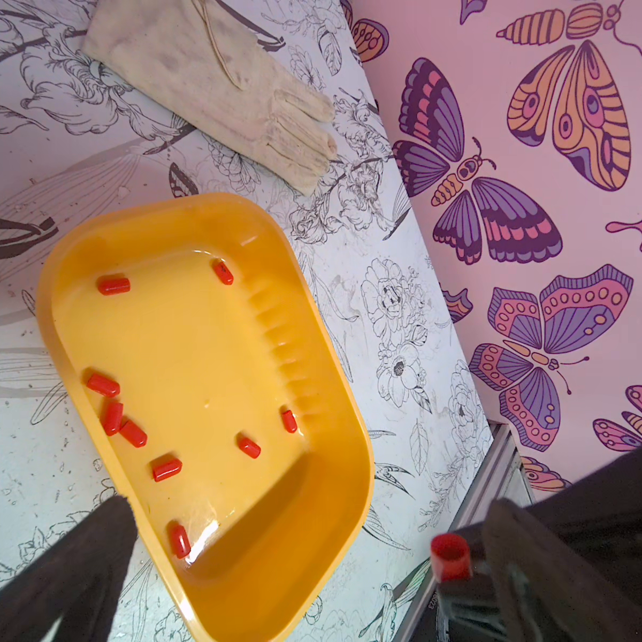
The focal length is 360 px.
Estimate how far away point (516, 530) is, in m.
0.085
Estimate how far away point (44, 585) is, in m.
0.064
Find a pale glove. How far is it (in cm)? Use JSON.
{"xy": [226, 83], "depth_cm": 34.3}
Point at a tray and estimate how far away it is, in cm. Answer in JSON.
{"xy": [362, 444], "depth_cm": 29.1}
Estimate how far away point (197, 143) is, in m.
0.314
